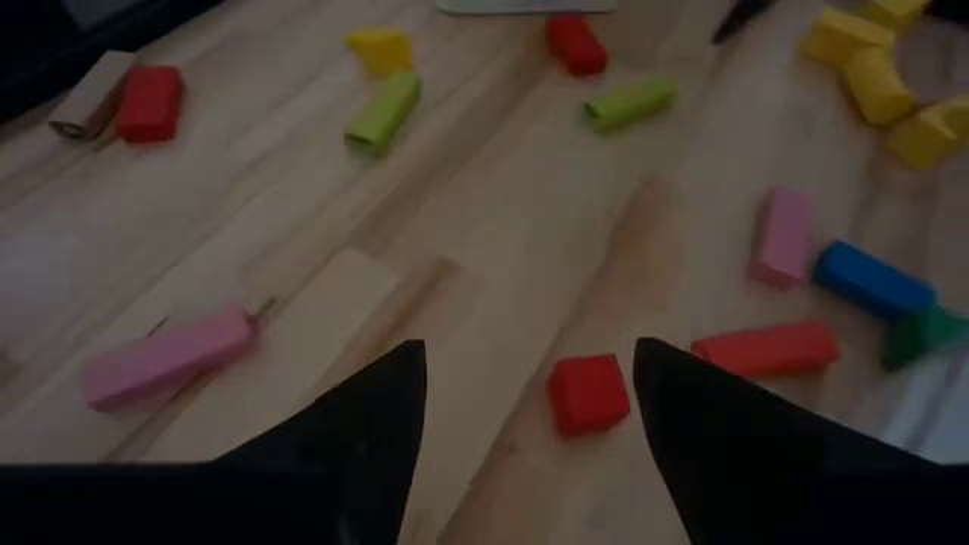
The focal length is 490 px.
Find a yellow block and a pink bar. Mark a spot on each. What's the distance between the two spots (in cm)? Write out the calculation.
Yellow block: at (382, 44), depth ≈ 36.9 cm
Pink bar: at (159, 361), depth ≈ 24.0 cm
Gap across the image ≈ 23.2 cm
Depth gap = 36.9 - 24.0 = 12.9 cm
Total distance = sqrt(gap across the image^2 + depth gap^2) = sqrt(23.2^2 + 12.9^2) = 26.5 cm
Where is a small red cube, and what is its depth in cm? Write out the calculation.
Location: (586, 388)
Opposite edges: (551, 403), (623, 385)
Apparent size = sqrt((623 - 551)^2 + (403 - 385)^2) = 74 px
Physical size ≈ 3.6 cm
Distance from the camera = focal length * physical size / apparent size = 490 * 3.6 / 74 = 23.8 cm
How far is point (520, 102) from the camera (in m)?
0.377
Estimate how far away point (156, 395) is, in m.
0.243
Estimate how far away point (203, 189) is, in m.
0.312
